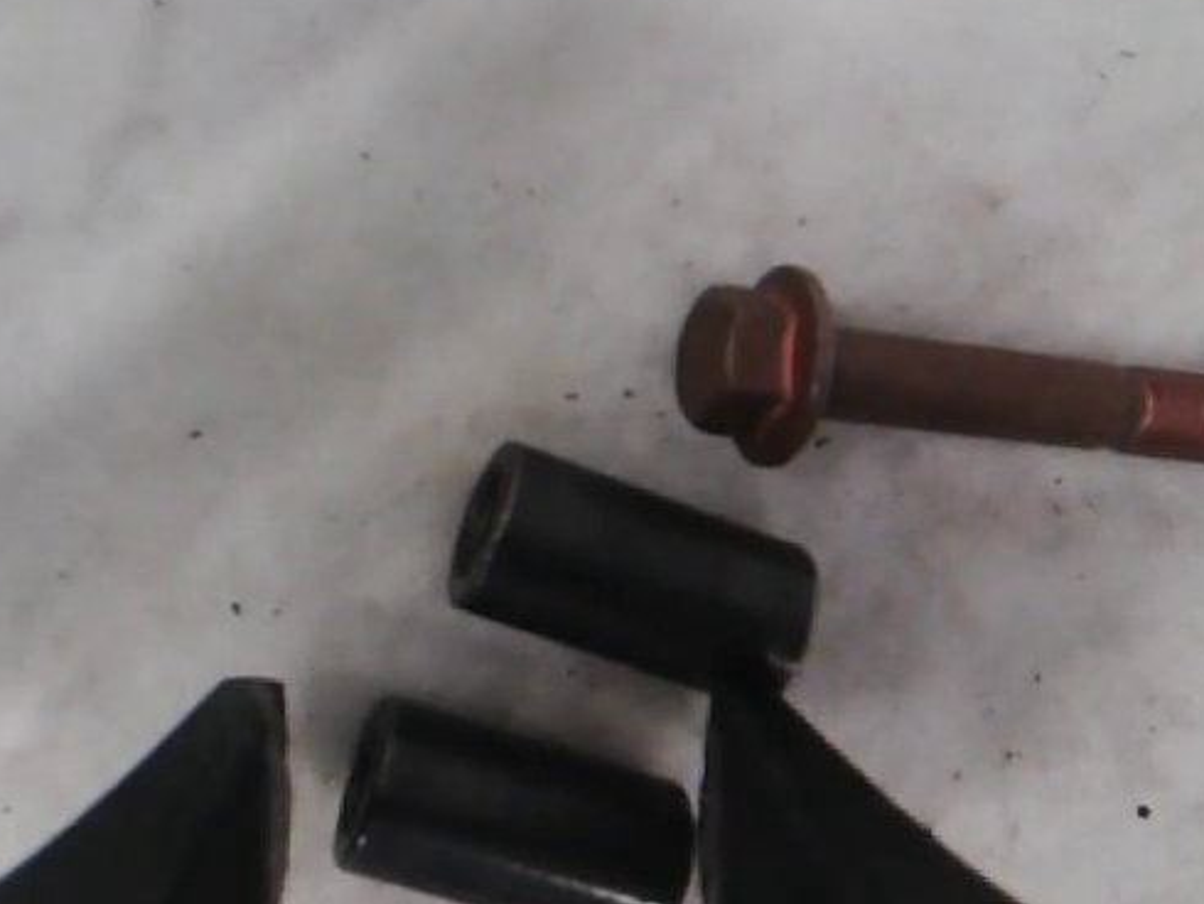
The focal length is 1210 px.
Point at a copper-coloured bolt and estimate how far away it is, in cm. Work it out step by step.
Position in the image: (966, 381)
Edge pixels: (676, 365), (1148, 367)
Apparent size = √((1148 - 676)² + (367 - 365)²) = 472 px
Physical size ≈ 5.1 cm
Depth = focal length · physical size / apparent size = 1210 · 5.1 / 472 = 13.1 cm
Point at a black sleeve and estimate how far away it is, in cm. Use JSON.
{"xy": [519, 824], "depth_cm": 11.8}
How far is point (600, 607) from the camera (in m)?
0.116
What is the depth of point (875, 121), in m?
0.127
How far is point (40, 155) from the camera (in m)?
0.119
